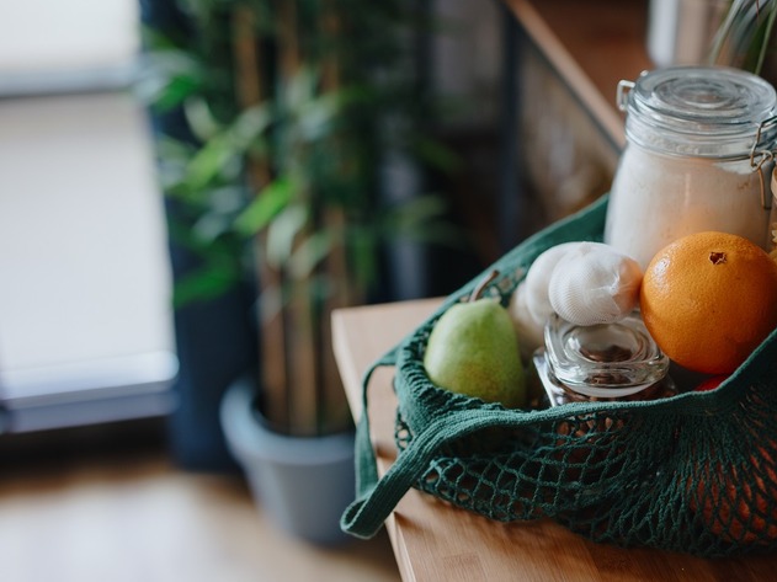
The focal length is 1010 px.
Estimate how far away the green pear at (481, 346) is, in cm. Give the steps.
Endpoints: (485, 297), (485, 402)
Real size ≈ 8.2 cm
Apparent size = 402 − 297 = 105 px
Depth = focal length × real size / apparent size = 1010 × 8.2 / 105 = 78.9 cm
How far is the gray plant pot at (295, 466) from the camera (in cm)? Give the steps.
Endpoints: (235, 382), (343, 540)
Real size ≈ 36.3 cm
Apparent size = √((343 − 235)² + (540 − 382)²) = 191 px
Depth = focal length × real size / apparent size = 1010 × 36.3 / 191 = 192.0 cm
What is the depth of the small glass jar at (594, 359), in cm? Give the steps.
Endpoints: (533, 362), (663, 353)
Real size ≈ 9.7 cm
Apparent size = √((663 − 533)² + (362 − 353)²) = 130 px
Depth = focal length × real size / apparent size = 1010 × 9.7 / 130 = 75.4 cm
